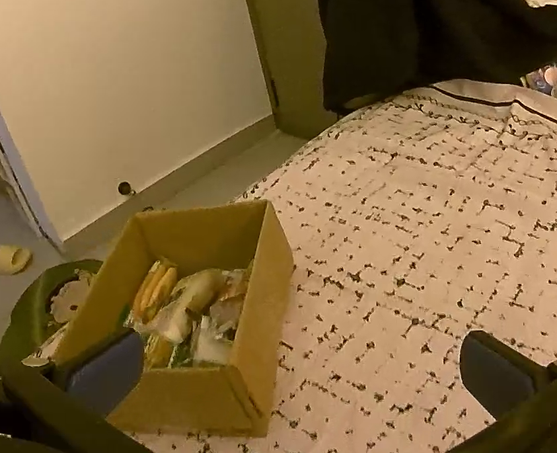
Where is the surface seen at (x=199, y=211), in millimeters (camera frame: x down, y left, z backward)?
(-14, 77, -477)

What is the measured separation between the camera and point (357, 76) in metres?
0.761

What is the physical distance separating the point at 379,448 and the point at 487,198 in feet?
1.013

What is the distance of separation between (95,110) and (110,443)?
1.461m

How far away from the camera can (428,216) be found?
1.708 ft

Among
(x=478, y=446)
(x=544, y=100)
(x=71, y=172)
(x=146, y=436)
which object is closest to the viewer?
(x=478, y=446)

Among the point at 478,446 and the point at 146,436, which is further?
the point at 146,436

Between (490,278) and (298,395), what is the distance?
0.207 meters

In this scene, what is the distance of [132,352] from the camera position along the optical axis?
0.121m

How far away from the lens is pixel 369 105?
0.765m

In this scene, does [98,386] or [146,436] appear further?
[146,436]

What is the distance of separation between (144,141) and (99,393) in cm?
150.0

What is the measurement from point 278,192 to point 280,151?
1.119 metres

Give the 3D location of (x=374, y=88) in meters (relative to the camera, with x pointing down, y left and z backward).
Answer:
(-0.218, -0.151, -0.749)

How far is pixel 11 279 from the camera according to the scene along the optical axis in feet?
4.675

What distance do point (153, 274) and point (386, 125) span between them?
386 mm

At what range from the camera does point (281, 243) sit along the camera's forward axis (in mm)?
462

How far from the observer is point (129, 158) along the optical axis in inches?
59.19

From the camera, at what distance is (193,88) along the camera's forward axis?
5.182 ft

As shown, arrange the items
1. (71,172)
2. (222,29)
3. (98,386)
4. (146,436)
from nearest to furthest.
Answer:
(98,386) < (146,436) < (71,172) < (222,29)

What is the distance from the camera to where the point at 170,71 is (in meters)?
1.499

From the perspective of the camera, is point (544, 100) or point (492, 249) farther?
point (544, 100)

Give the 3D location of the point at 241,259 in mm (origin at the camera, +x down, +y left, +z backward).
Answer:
(33, 37, -491)
